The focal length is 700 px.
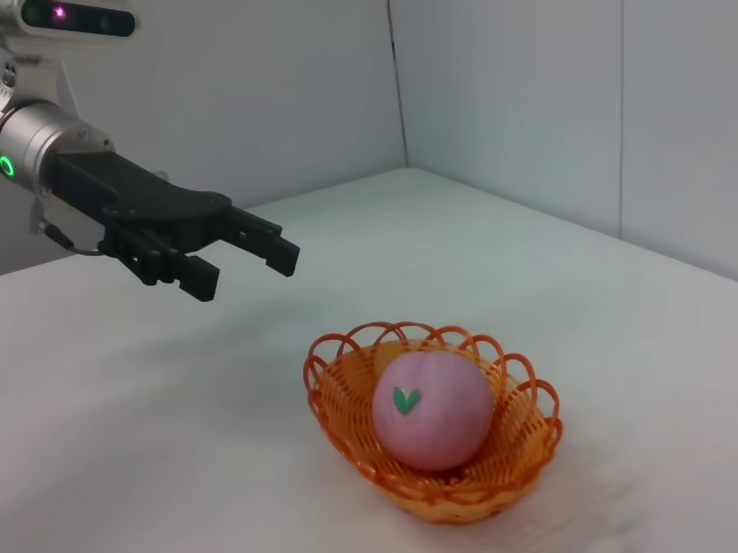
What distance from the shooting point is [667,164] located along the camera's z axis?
22.47 inches

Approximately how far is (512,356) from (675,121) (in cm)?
27.0

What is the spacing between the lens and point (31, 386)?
21.06 inches

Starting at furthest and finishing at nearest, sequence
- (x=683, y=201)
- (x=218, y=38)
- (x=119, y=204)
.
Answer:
(x=218, y=38)
(x=683, y=201)
(x=119, y=204)

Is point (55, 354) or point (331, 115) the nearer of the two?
point (55, 354)

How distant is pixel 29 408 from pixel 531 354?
357 millimetres

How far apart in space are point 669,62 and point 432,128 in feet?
1.196

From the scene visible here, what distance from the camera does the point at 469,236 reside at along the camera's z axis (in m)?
0.688

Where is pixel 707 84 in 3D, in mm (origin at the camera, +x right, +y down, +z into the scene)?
(242, -142, 516)

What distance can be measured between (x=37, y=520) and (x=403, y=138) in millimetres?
673

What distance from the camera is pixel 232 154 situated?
0.848 metres

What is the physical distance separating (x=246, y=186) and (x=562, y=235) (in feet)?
1.326

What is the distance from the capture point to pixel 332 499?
0.374 meters

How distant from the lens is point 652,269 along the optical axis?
0.568 metres

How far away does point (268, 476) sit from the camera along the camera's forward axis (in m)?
0.398

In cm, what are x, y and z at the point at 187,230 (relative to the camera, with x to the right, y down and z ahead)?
(-11.1, -2.8, 41.0)

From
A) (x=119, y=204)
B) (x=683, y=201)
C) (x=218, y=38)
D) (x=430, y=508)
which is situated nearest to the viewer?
(x=430, y=508)

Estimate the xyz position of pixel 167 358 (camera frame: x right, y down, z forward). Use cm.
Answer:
(-16.2, 6.3, 54.4)

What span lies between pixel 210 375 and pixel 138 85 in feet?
1.363

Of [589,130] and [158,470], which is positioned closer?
[158,470]

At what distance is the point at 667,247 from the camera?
597mm

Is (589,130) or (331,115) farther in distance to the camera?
(331,115)

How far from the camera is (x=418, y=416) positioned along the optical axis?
0.359m
